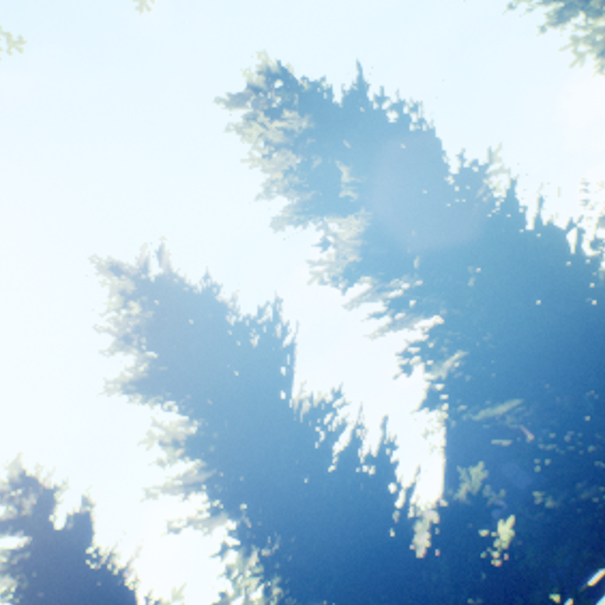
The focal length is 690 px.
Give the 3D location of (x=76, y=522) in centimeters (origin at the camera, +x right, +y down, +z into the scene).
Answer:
(-464, 438, 1473)

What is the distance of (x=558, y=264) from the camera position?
10558 mm

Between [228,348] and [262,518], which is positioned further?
[228,348]

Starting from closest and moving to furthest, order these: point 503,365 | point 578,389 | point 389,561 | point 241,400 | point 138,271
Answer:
point 503,365
point 578,389
point 389,561
point 241,400
point 138,271

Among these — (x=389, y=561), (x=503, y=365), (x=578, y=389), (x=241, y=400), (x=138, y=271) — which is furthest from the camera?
(x=138, y=271)

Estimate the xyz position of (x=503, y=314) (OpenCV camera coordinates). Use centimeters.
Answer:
(316, 10, 1095)

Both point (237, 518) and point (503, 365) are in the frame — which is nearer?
point (503, 365)

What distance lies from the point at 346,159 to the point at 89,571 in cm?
909

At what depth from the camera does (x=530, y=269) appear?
10.1 meters

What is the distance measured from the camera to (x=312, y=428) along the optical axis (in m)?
12.9

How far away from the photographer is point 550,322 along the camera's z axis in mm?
10021

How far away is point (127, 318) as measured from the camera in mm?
15131

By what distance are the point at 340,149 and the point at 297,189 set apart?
1.19m

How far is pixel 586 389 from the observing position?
1048cm

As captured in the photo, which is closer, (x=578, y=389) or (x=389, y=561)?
(x=578, y=389)

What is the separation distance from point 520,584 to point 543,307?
418 cm

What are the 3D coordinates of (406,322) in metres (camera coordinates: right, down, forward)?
(1.92, 0.28, 12.78)

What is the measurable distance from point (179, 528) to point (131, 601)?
2.12 m

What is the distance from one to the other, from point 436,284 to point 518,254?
2220 mm

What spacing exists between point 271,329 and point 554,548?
613cm

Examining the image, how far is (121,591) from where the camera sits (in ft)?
44.9

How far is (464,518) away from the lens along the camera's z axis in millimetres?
11373

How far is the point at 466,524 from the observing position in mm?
11444
